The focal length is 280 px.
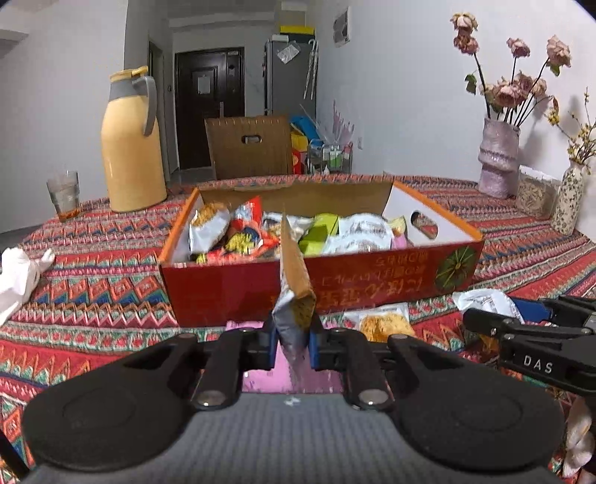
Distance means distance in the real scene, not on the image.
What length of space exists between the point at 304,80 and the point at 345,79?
0.905 meters

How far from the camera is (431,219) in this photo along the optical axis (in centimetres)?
35.2

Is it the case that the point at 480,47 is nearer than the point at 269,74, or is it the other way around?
the point at 480,47

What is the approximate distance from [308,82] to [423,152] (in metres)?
2.081

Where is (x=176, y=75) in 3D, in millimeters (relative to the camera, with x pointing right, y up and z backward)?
(-1966, 2909, -3716)

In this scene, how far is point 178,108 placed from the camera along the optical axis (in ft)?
13.134

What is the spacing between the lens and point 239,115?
4321 millimetres

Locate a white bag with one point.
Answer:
[15,279]

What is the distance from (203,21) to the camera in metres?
3.148

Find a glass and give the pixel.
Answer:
[65,193]

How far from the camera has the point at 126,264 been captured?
33.4cm

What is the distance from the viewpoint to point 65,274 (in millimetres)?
303

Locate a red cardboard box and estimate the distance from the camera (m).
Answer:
[372,283], 0.246 m

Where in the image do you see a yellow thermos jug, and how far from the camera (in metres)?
[130,149], 0.473 metres

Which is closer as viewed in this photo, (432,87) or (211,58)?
(432,87)

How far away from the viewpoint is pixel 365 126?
1.805m

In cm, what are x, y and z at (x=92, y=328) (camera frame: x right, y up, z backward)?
(-20.5, -8.1, -22.2)

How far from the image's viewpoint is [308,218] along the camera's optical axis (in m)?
0.423

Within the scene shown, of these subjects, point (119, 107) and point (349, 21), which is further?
point (349, 21)

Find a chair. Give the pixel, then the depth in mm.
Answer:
(249, 147), 1164 mm

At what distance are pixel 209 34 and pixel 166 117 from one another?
1648 mm

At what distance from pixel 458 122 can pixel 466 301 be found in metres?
1.100

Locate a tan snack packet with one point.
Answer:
(294,290)
